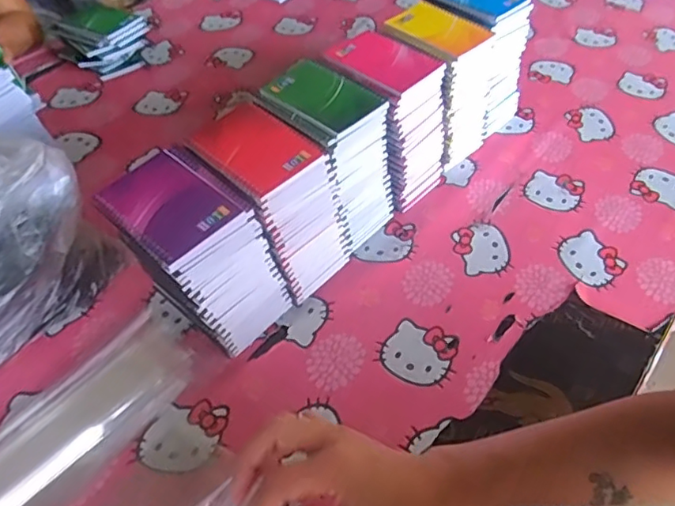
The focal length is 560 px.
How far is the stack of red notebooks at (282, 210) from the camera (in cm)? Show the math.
Opposite edges: (230, 110), (340, 269)
True size ≈ 22.4 cm
Apparent size = √((340 - 230)² + (269 - 110)²) = 193 px
Distance = focal length · true size / apparent size = 560 · 22.4 / 193 = 65.0 cm
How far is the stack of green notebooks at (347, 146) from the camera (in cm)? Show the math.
Opposite edges: (296, 62), (392, 218)
True size ≈ 23.0 cm
Apparent size = √((392 - 296)² + (218 - 62)²) = 183 px
Distance = focal length · true size / apparent size = 560 · 23.0 / 183 = 70.4 cm
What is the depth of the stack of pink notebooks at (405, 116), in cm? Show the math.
Opposite edges: (361, 33), (435, 186)
True size ≈ 22.9 cm
Apparent size = √((435 - 361)² + (186 - 33)²) = 170 px
Distance = focal length · true size / apparent size = 560 · 22.9 / 170 = 75.4 cm
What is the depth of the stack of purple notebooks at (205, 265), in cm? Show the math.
Opposite edges: (140, 163), (267, 328)
True size ≈ 22.1 cm
Apparent size = √((267 - 140)² + (328 - 163)²) = 208 px
Distance = focal length · true size / apparent size = 560 · 22.1 / 208 = 59.5 cm
